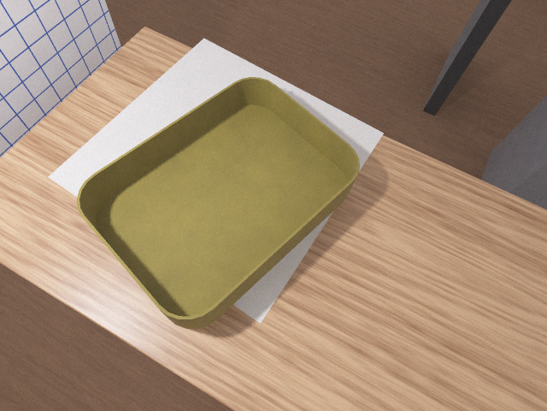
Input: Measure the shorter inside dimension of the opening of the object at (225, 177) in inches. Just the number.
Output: 11.0
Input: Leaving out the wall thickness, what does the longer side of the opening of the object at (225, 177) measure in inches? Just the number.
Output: 15.4
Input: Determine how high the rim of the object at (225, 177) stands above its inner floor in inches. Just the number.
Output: 2.8
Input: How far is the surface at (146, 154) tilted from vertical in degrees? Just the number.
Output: 0
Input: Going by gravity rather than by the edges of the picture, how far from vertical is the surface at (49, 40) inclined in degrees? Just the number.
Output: 0
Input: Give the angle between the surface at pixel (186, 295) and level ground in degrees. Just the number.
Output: 0
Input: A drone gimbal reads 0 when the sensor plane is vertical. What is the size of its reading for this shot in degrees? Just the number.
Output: 63
